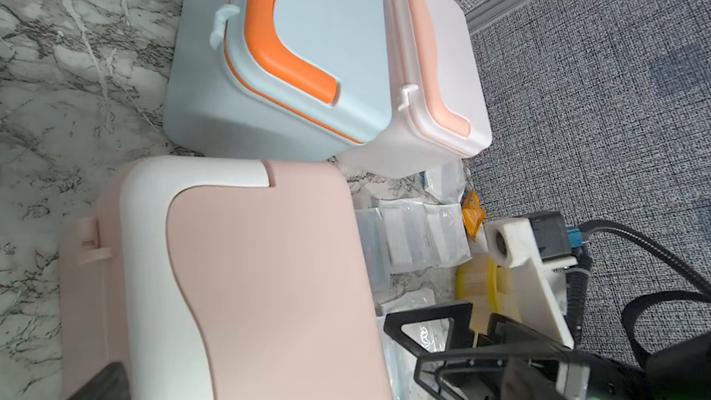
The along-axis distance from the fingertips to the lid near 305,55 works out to 20.4 cm.
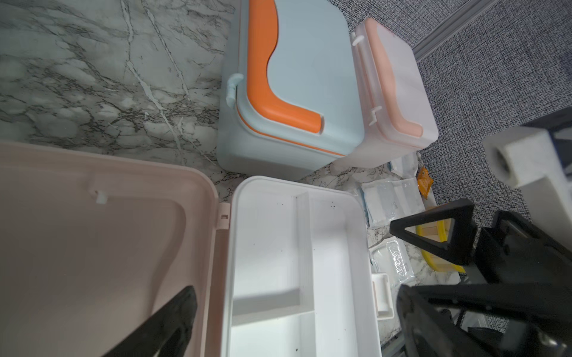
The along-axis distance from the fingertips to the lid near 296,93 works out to 14.7 cm.
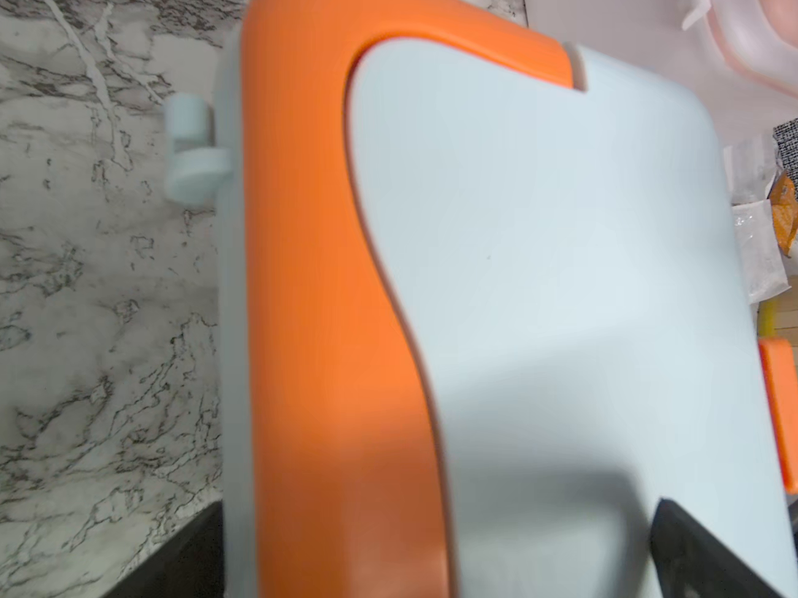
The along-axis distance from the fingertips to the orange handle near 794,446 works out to 3.0 cm.
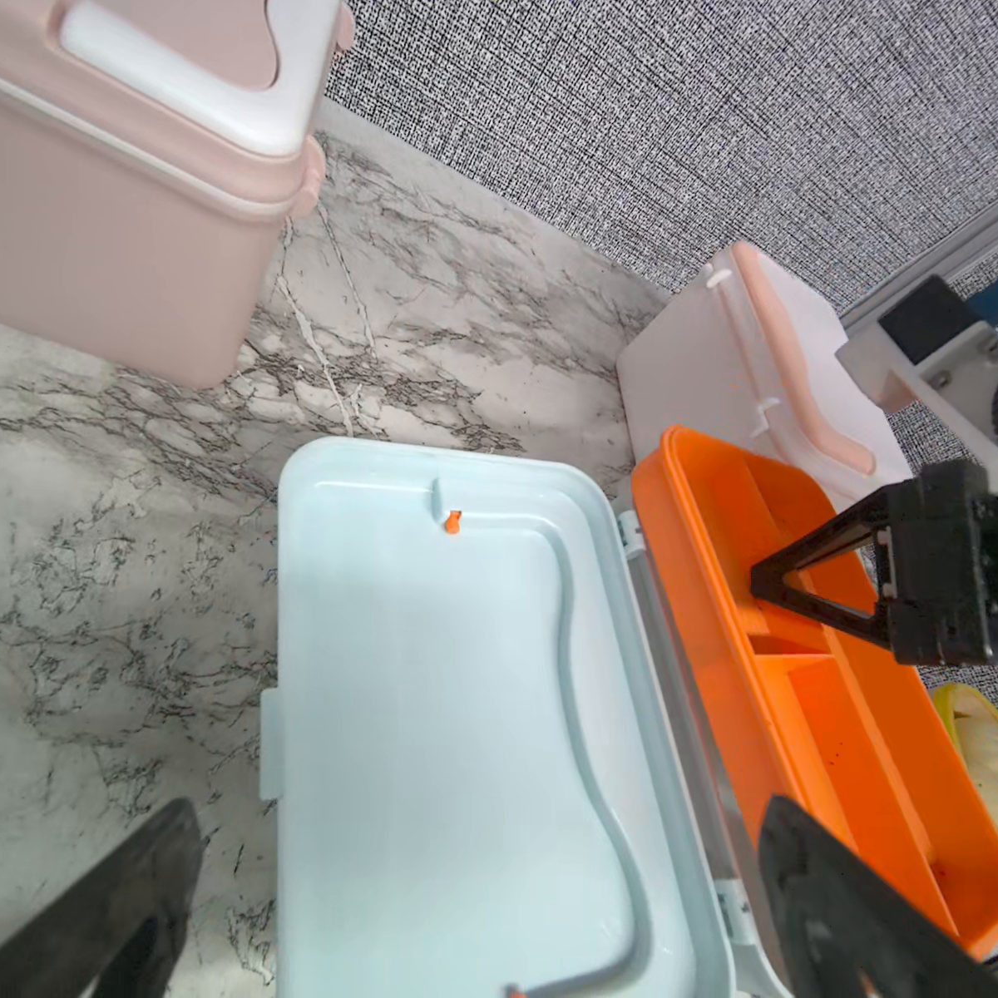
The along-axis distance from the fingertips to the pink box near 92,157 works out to 18.3 cm.
